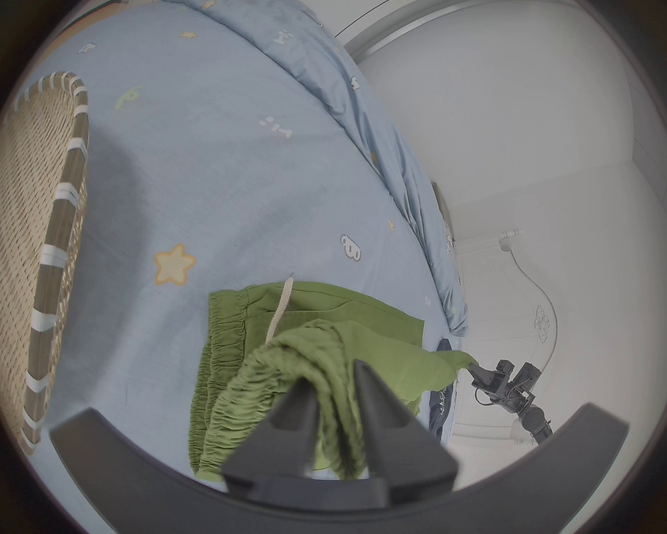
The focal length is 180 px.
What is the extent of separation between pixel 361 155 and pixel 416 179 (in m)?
0.185

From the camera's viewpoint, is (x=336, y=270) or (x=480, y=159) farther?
(x=480, y=159)

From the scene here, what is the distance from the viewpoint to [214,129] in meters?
0.163

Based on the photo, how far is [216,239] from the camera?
15.1cm

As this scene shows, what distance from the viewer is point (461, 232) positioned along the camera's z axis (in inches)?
56.51

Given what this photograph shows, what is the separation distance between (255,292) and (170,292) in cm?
7.3

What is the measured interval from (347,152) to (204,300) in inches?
15.26

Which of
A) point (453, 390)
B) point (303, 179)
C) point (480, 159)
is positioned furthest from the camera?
point (480, 159)

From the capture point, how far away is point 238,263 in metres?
0.164

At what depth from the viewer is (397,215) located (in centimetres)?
48.7

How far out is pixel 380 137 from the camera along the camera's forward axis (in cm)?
38.4

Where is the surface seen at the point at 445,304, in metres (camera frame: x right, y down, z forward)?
(0.467, 0.159, 0.671)

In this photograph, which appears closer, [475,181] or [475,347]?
[475,347]

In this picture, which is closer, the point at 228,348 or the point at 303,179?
the point at 228,348

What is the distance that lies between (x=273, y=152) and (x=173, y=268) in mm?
200

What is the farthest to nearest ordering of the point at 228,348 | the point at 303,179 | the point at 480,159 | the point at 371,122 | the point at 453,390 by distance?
the point at 480,159 → the point at 453,390 → the point at 371,122 → the point at 303,179 → the point at 228,348

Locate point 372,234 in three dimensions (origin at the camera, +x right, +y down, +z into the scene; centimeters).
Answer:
(7.9, -6.6, 36.6)

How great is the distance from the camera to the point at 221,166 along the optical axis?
0.167 meters

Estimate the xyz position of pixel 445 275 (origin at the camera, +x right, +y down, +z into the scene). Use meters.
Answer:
(0.423, 0.032, 0.616)

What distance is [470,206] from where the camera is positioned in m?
1.459

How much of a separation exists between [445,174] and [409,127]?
53.0cm

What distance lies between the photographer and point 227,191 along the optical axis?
16.8 centimetres

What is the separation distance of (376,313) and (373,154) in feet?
1.258
